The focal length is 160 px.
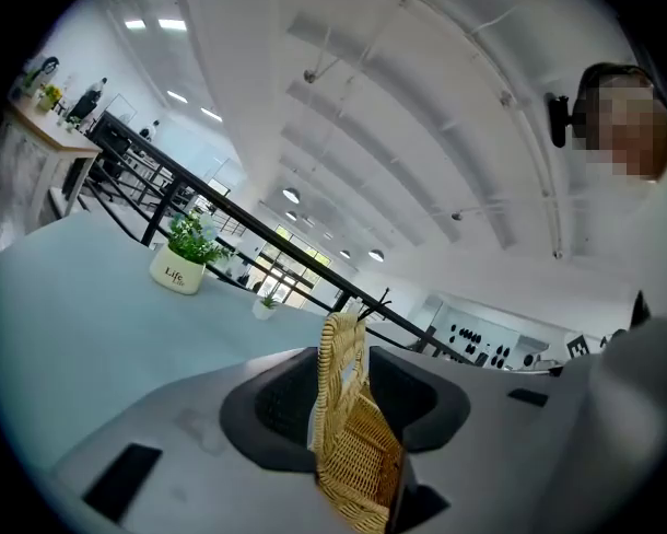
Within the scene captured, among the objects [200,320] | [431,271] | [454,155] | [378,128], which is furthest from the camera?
[431,271]

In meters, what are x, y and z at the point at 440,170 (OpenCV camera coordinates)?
(2.031, -1.872, 2.543)

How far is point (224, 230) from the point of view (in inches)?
206.25

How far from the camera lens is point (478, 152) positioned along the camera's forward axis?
5.608 feet

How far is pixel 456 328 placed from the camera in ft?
13.858

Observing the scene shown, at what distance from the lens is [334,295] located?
6.730m

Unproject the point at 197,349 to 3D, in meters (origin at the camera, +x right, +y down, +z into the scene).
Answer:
(-0.229, 0.137, 0.216)

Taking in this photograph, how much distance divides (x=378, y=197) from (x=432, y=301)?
387.2cm

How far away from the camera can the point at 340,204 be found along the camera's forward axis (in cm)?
564.4

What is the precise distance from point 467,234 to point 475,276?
3.608ft

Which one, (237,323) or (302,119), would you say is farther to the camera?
(302,119)

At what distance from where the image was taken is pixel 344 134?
118.03 inches

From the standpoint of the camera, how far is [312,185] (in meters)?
5.440

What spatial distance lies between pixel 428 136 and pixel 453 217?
1.456 metres

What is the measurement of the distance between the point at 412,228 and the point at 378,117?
3.309m

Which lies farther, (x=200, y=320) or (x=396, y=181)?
(x=396, y=181)

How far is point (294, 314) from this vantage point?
70.2 cm

